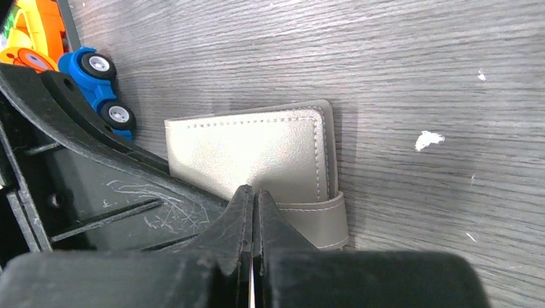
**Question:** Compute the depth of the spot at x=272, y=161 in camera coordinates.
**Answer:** 145 millimetres

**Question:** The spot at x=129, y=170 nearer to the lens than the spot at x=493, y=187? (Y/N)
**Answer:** N

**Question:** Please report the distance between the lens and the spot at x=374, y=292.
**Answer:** 33 millimetres

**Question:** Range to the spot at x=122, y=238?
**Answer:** 155 millimetres

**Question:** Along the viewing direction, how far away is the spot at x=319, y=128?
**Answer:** 137 millimetres

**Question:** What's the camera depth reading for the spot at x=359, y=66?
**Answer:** 142 millimetres

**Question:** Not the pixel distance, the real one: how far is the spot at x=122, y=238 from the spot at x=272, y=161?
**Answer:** 80 millimetres

